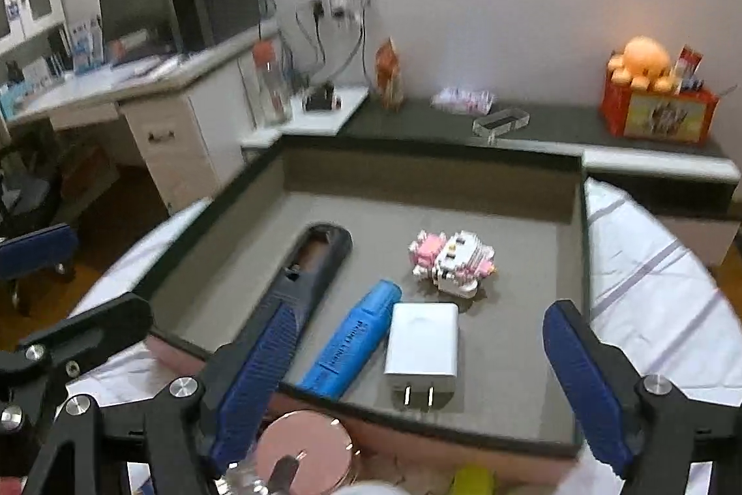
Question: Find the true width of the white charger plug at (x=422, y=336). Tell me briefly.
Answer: The white charger plug at (x=422, y=336): about 39mm.

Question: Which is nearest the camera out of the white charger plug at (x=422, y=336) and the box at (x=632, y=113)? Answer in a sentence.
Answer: The white charger plug is closer to the camera.

